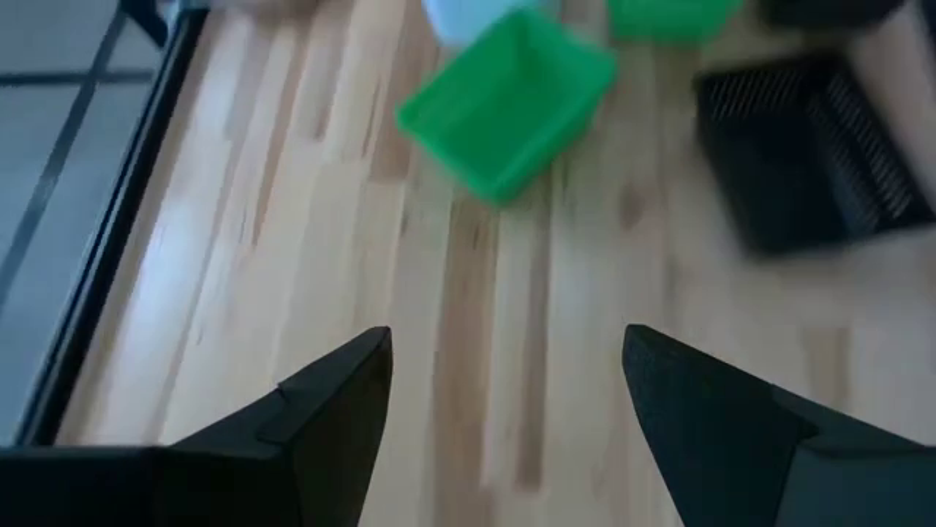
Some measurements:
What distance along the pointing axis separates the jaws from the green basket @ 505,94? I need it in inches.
Approx. 15.1 inches.
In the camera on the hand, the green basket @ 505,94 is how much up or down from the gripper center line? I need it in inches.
2.2 inches up.
